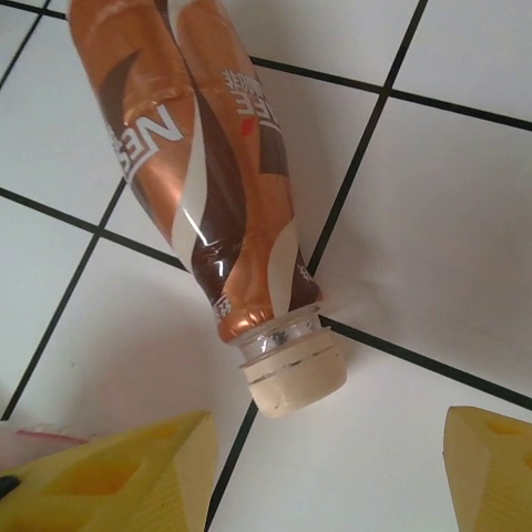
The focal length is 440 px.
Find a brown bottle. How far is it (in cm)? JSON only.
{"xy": [187, 144], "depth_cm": 13.2}
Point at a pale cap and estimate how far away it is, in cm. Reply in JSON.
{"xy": [293, 382], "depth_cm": 13.3}
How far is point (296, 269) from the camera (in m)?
0.143
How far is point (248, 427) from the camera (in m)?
0.163
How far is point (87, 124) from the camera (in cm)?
21.3
